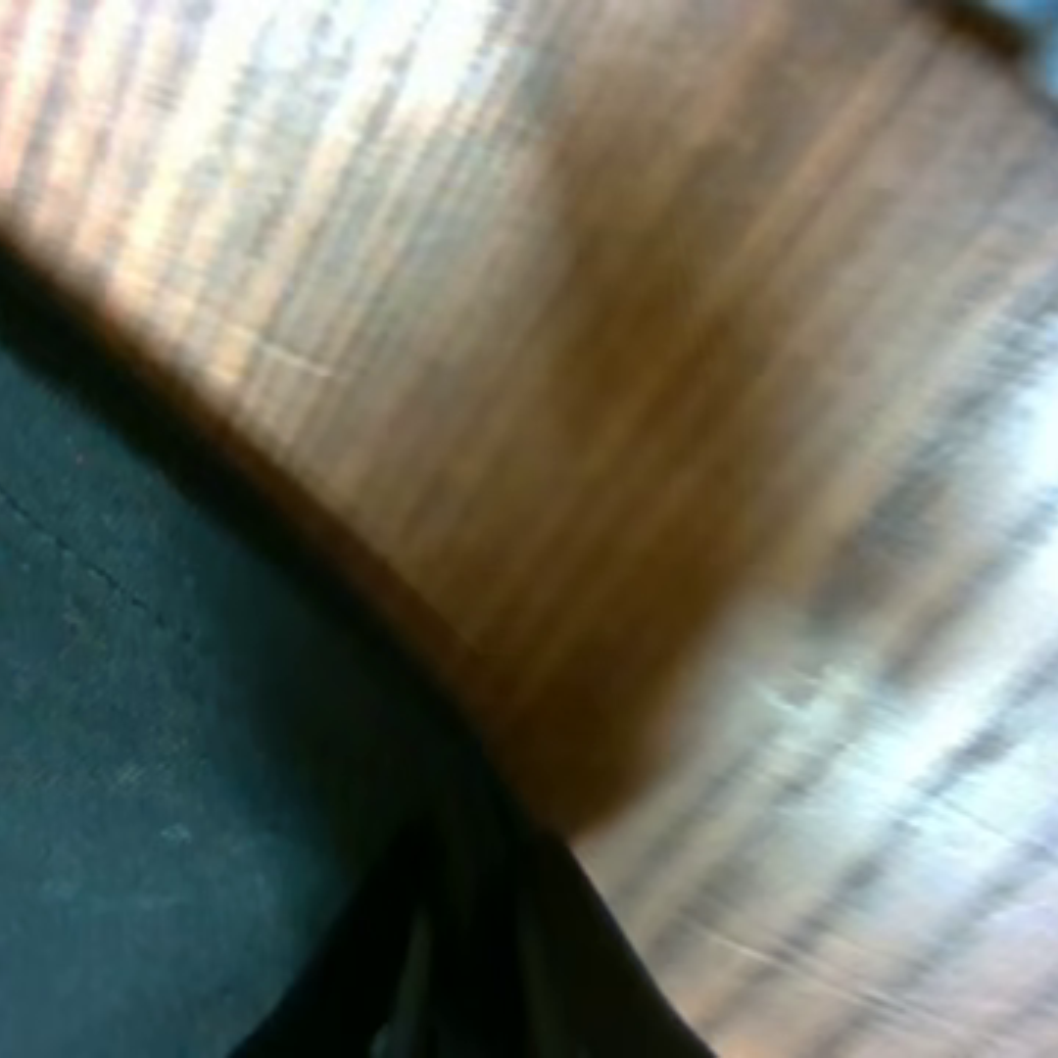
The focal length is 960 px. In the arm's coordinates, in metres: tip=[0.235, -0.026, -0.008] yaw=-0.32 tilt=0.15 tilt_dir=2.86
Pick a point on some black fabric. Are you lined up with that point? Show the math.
Black fabric: at (1, 745)
Where the gripper would land: (475, 859)
Error right in the image ≈ -0.052 m
Error up in the image ≈ 0.007 m
Image right, in the arm's axes = (cos(yaw), sin(yaw)) = (cos(-0.32), sin(-0.32)) = (0.949, -0.315)
Image up, in the arm's axes = (-sin(yaw), cos(yaw)) = (0.315, 0.949)
Move = error right × image right + error up × image up = -0.052 × (0.949, -0.315) + 0.007 × (0.315, 0.949) = (-0.047, 0.023) m
Goal = tip + move = (0.235, -0.026) + (-0.047, 0.023) = (0.188, -0.003) m
Distance to move = √((-0.047)² + 0.023²) = 0.052 m
Lined up (within 0.02 m)? 0.052 ≥ 0.02, so no
